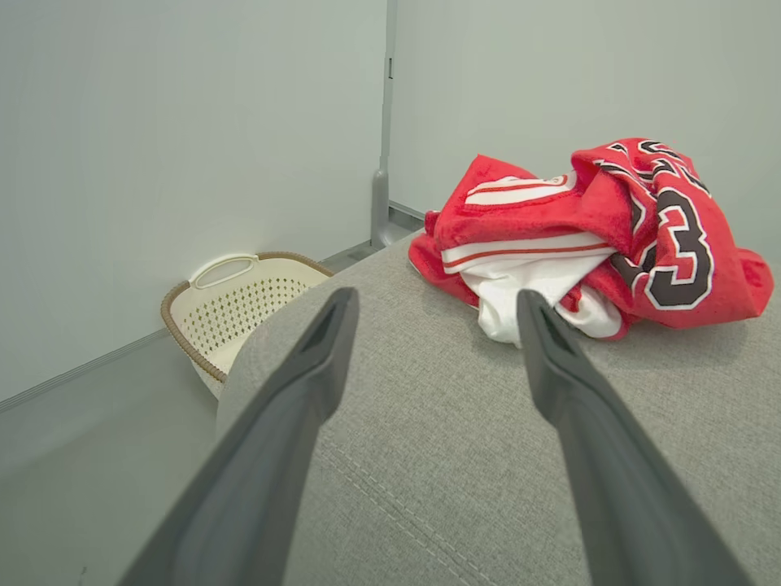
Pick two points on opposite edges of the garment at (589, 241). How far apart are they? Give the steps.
Real size: about 21.7 cm
Opposite edges: (411, 262), (728, 226)
Apparent size = sqrt((728 - 411)^2 + (262 - 226)^2) = 319 px
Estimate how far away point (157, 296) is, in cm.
59.0
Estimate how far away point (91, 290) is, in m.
0.515
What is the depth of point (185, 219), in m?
0.575
